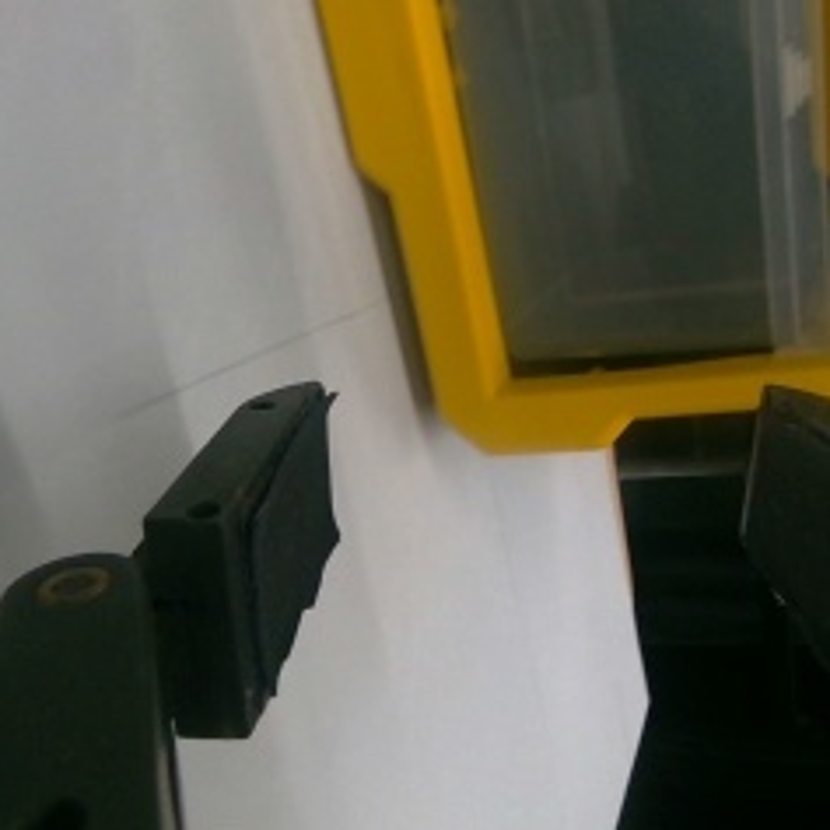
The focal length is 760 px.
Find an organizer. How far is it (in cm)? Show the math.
Pixel: (649, 211)
Endpoints: (477, 187), (819, 167)
Size in the image = sqrt((819 - 477)^2 + (187 - 167)^2) = 343 px
Real size: about 7.7 cm
Depth = focal length * real size / size in the image = 760 * 7.7 / 343 = 17.1 cm
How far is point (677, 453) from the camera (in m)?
1.661
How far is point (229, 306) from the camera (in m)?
0.142
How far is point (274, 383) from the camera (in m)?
0.153
